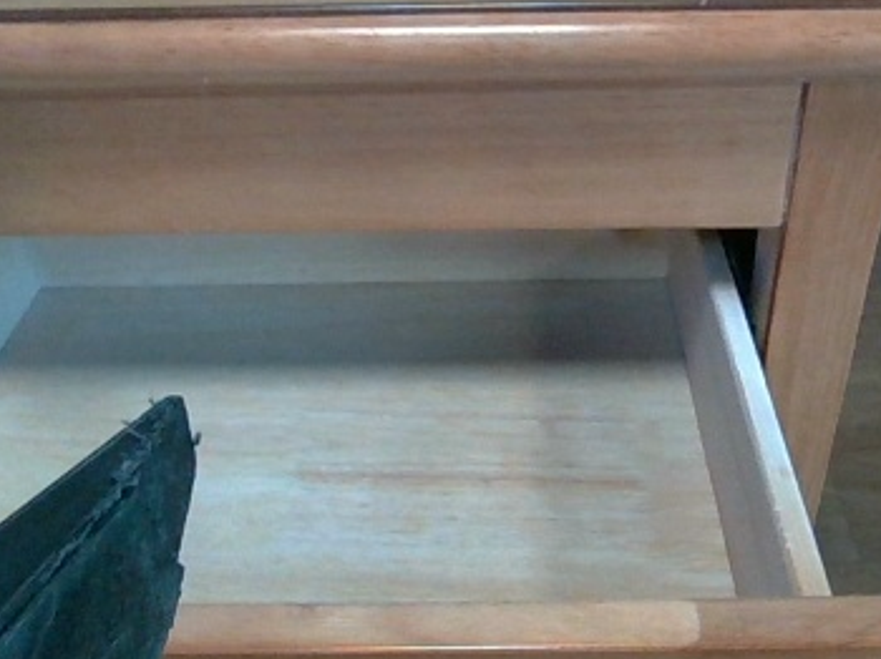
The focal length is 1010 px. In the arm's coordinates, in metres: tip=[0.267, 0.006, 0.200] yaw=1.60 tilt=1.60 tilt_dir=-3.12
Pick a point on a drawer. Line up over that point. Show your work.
Drawer: pixel (331, 622)
Where the gripper would land: below the image
Error right in the image ≈ -0.055 m
Error up in the image ≈ 0.086 m
Image right, in the arm's axes = (cos(yaw), sin(yaw)) = (cos(1.60), sin(1.60)) = (-0.029, 1.000)
Image up, in the arm's axes = (-sin(yaw), cos(yaw)) = (-1.000, -0.029)
Move = error right * image right + error up * image up = -0.055 * (-0.029, 1.000) + 0.086 * (-1.000, -0.029) = (-0.084, -0.057) m
New position = tip + move = (0.267, 0.006) + (-0.084, -0.057) = (0.183, -0.051) m
Distance to move = sqrt((-0.084)^2 + (-0.057)^2) = 0.102 m
Already lined up (within 0.02 m)? 0.102 >= 0.02, so no
